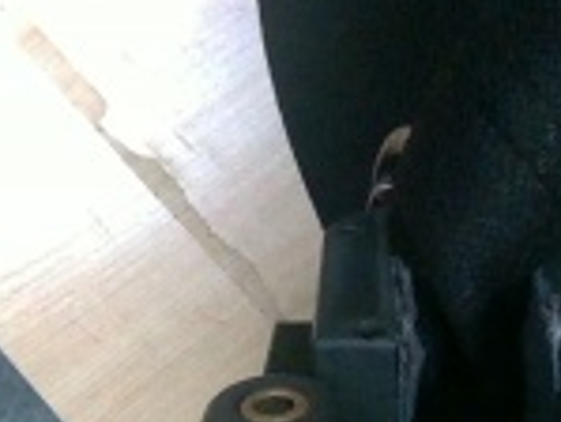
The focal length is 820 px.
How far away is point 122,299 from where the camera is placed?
0.290 meters

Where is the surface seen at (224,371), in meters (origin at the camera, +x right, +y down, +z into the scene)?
(-0.019, 0.055, 0.283)

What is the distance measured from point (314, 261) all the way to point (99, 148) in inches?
3.33

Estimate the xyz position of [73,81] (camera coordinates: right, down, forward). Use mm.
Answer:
(-71, -45, 297)

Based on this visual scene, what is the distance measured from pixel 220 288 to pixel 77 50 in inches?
3.81

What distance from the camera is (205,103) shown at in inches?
11.41

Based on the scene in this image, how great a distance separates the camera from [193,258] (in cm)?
28.7

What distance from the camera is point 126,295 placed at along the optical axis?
0.290 meters

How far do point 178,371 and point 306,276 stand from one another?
0.055 meters

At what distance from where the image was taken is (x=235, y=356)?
283 mm

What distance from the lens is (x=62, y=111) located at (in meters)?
0.297

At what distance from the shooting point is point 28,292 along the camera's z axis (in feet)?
0.967

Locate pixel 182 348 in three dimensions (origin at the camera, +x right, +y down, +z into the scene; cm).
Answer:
(-3.3, 4.8, 28.6)

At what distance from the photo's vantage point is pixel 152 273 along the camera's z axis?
0.948 feet

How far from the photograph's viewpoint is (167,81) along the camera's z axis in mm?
292

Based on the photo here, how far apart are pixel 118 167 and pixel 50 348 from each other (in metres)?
0.067
